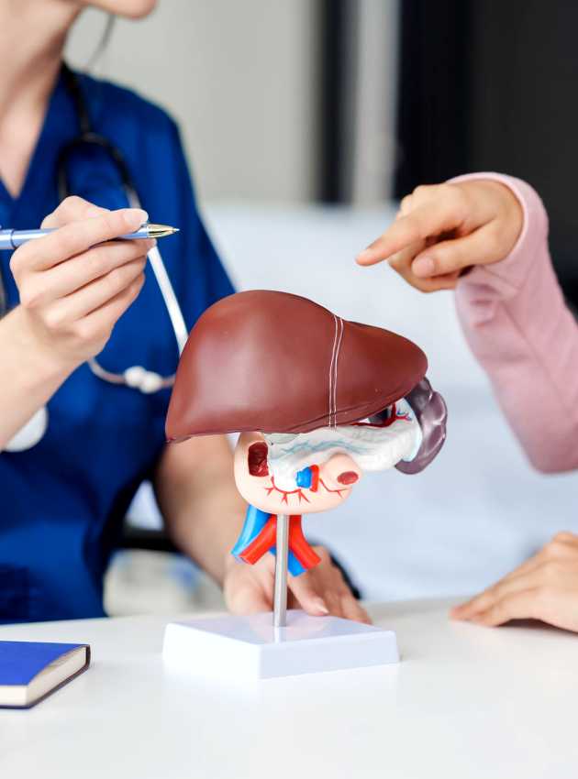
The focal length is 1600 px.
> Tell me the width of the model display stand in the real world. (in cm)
approx. 15.8 cm
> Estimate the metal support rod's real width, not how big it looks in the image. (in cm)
approx. 0.7 cm
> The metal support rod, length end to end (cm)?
approx. 7.2 cm
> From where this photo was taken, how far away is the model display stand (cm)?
approx. 99.7 cm
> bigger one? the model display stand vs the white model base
the model display stand
